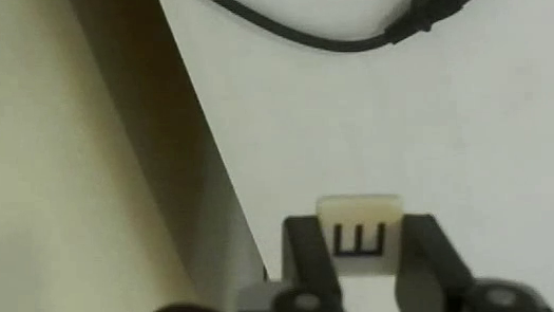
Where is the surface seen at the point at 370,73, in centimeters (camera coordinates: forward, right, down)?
(45.3, 5.4, -4.7)

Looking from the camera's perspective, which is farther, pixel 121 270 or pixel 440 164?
pixel 121 270

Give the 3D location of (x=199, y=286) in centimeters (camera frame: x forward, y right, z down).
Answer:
(68.7, -7.0, 11.6)

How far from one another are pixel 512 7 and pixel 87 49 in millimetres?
264

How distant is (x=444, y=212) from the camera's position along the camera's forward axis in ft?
1.655

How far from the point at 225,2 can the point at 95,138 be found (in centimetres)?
14.5

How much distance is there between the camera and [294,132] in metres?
0.475

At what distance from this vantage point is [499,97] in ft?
1.512

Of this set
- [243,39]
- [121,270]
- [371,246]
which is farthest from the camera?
[121,270]

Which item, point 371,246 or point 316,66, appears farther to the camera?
point 316,66

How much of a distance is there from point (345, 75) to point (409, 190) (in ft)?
0.301

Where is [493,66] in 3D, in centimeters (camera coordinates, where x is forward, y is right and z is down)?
(45.0, 12.2, -5.1)

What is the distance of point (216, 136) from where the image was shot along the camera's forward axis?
1.572ft

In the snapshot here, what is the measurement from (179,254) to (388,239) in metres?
0.489

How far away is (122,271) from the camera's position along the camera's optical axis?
0.536 m

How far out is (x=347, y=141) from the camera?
18.83 inches

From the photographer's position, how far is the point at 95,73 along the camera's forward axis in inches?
20.34

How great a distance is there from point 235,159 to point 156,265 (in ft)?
0.503

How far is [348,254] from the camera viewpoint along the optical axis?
0.558 feet

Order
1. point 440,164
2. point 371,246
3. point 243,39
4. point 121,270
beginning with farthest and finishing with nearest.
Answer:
point 121,270 > point 440,164 > point 243,39 > point 371,246

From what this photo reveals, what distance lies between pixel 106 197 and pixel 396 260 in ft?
1.246

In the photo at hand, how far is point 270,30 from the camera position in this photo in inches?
17.08
